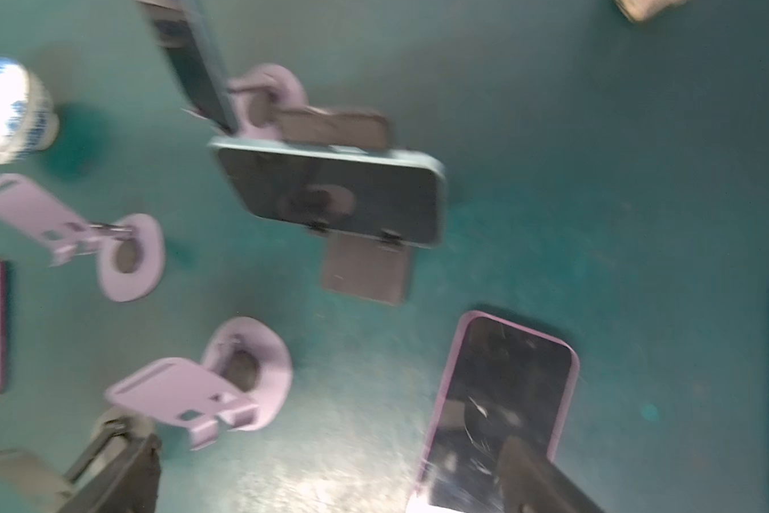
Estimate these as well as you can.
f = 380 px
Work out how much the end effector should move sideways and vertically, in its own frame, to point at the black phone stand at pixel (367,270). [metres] Right by 0.034 m, down by 0.067 m.
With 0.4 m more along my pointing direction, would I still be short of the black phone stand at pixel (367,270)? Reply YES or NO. NO.
